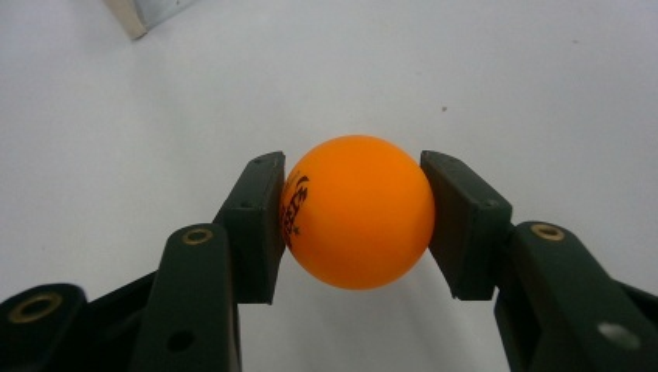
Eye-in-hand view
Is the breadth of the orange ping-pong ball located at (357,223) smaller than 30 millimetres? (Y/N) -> N
